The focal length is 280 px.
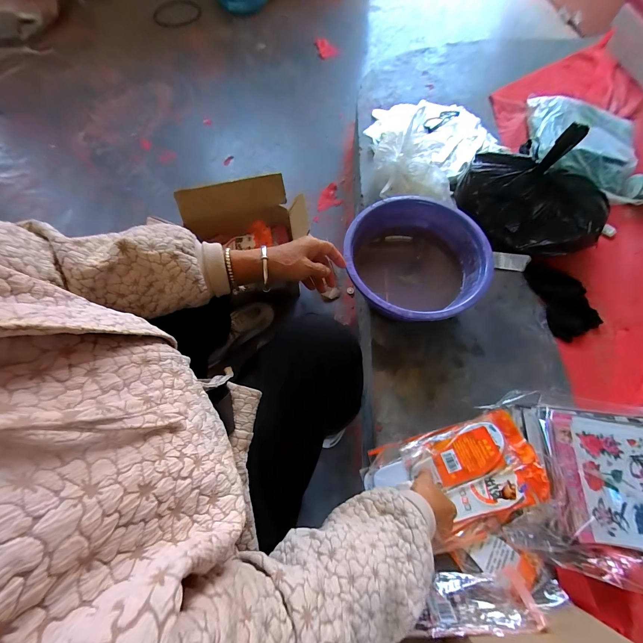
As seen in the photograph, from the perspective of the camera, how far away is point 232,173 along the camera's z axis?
1.07 meters

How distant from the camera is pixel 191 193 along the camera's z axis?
73.0 centimetres

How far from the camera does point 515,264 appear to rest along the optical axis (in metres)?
0.69

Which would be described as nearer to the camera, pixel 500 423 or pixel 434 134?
pixel 500 423

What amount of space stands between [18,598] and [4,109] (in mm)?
1893

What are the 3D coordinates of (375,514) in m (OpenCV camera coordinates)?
(0.066, 0.235, 0.342)

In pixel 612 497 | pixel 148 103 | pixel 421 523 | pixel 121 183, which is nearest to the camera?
pixel 421 523

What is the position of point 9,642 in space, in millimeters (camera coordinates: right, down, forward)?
(-106, 109, 95)

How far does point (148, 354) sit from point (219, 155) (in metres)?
1.11

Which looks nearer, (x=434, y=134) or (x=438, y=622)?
(x=438, y=622)

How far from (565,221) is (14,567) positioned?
87.4 cm

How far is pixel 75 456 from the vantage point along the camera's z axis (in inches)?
5.15

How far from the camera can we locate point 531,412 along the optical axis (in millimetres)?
533

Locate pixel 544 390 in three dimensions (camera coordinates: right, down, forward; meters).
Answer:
(0.448, 0.138, 0.564)

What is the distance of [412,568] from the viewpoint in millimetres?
298

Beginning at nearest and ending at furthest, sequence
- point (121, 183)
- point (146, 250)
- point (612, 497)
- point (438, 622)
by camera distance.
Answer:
point (146, 250) < point (438, 622) < point (612, 497) < point (121, 183)

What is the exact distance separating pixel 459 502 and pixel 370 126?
1053 mm

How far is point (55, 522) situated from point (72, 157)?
1.49 meters

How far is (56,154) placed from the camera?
1.09 metres

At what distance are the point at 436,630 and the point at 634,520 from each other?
0.36 meters

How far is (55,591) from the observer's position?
109 millimetres

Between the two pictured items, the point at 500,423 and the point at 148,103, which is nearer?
the point at 500,423

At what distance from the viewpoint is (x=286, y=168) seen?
1135 mm
